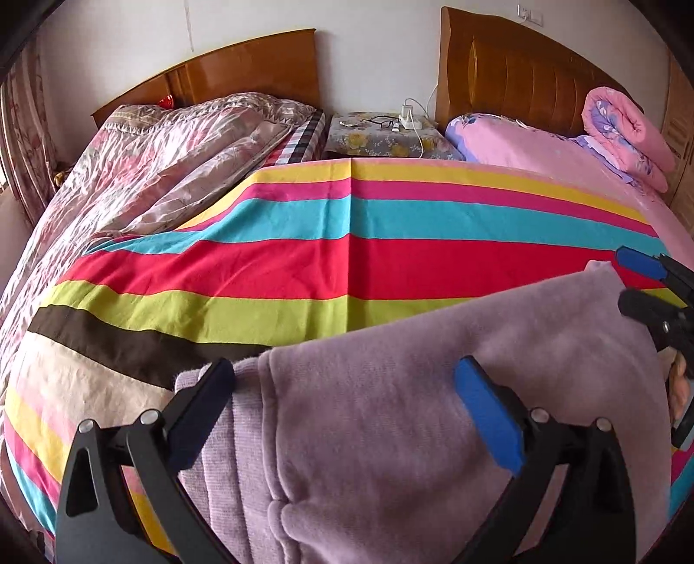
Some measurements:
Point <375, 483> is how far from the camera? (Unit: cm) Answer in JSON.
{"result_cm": 8}

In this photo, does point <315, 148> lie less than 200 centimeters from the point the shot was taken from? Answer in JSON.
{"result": true}

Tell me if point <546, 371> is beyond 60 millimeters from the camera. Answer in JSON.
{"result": true}

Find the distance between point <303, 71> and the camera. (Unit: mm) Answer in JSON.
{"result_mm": 998}

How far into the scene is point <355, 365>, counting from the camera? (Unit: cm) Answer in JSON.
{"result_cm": 11}

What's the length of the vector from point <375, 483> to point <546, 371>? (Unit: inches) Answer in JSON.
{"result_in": 4}

